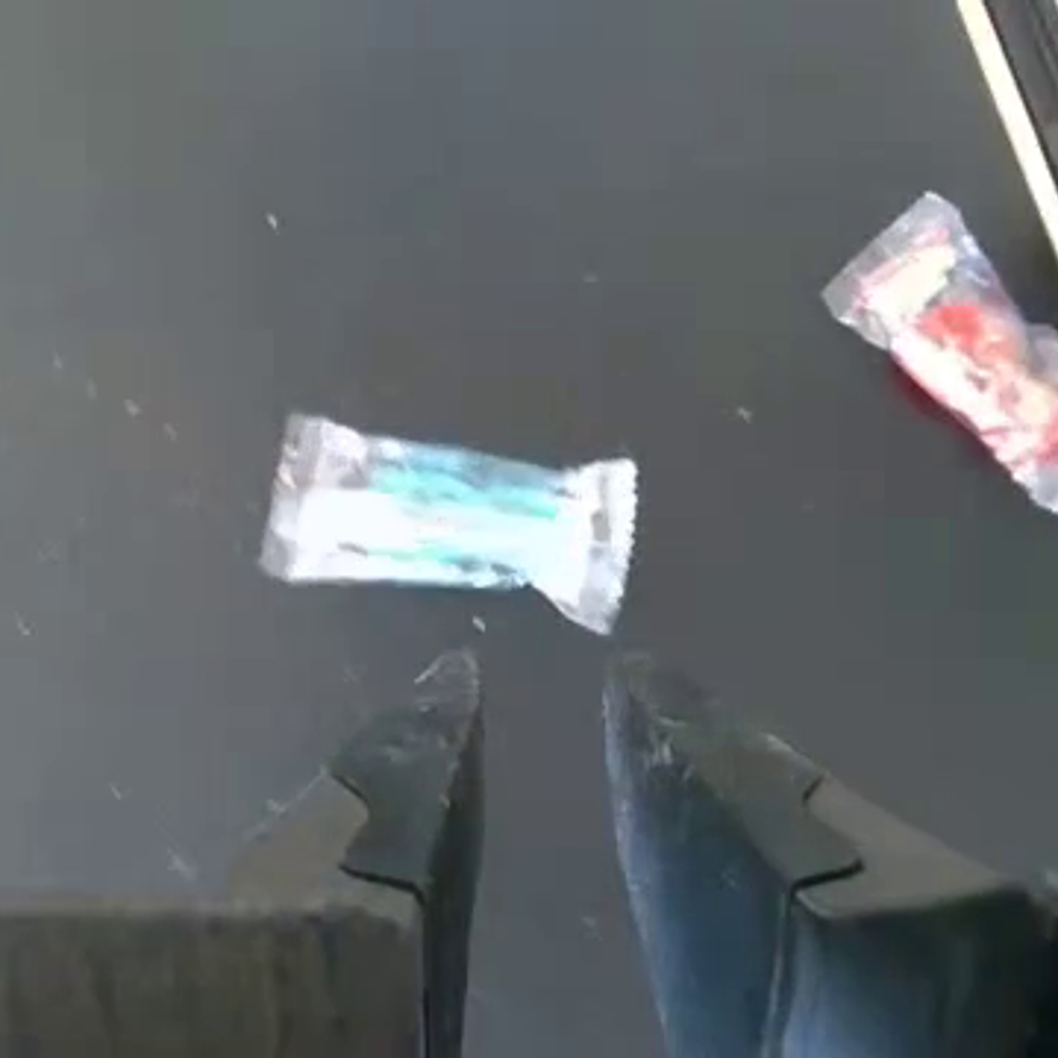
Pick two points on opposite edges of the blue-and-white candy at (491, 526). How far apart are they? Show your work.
Actual size ~ 8.3 cm
Endpoints: (270, 490), (630, 549)
Size in the image = sqrt((630 - 270)**2 + (549 - 490)**2) = 365 px
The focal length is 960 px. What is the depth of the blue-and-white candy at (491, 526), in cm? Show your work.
Depth = focal length * actual size / size in the image = 960 * 8.3 / 365 = 21.8 cm
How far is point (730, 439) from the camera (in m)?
0.226
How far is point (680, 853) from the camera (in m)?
0.077
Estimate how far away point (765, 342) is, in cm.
23.4
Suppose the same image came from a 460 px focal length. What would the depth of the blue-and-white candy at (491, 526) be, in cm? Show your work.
Depth = focal length * actual size / size in the image = 460 * 8.3 / 365 = 10.5 cm
